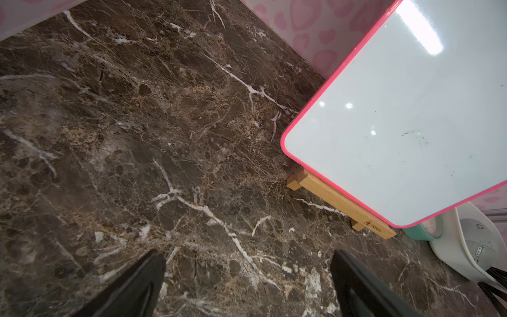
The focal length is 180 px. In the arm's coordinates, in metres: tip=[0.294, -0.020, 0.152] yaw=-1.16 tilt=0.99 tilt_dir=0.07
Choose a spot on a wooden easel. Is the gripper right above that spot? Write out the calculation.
Wooden easel: pixel (363, 219)
Spot straight below the gripper: (194, 252)
Error right in the image ≈ 0.238 m
Error up in the image ≈ 0.039 m
Image right, in the arm's axes = (cos(yaw), sin(yaw)) = (cos(-1.16), sin(-1.16)) = (0.399, -0.917)
Image up, in the arm's axes = (-sin(yaw), cos(yaw)) = (0.917, 0.399)
Move = error right * image right + error up * image up = 0.238 * (0.399, -0.917) + 0.039 * (0.917, 0.399) = (0.131, -0.203) m
New position = tip + move = (0.294, -0.020) + (0.131, -0.203) = (0.425, -0.223) m
Distance to move = sqrt(0.131^2 + (-0.203)^2) = 0.242 m
Lined up (within 0.02 m)? 0.242 >= 0.02, so no
